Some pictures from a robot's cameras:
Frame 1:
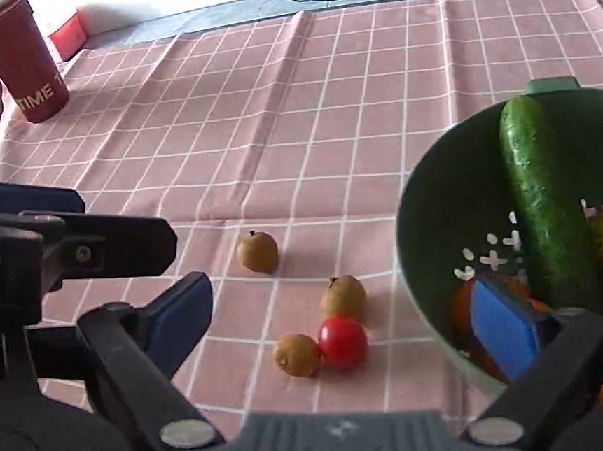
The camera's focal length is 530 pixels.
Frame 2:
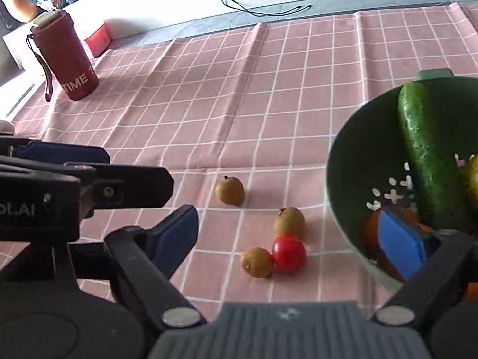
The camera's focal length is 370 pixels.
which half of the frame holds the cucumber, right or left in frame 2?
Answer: Right.
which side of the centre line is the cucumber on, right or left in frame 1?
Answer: Right.
